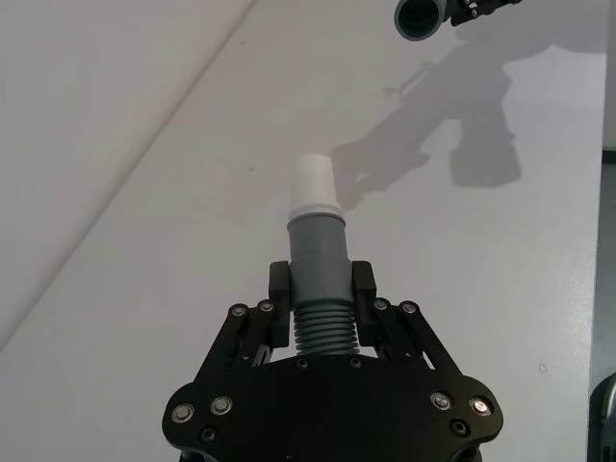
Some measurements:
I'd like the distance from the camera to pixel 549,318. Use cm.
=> Approximately 26.3 cm
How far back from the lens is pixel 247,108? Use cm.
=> Approximately 45.4 cm
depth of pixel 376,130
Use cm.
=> Approximately 39.7 cm
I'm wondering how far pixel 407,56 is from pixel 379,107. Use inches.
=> Approximately 3.9 in
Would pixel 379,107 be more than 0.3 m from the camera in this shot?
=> Yes
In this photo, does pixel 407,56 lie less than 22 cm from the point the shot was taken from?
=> No
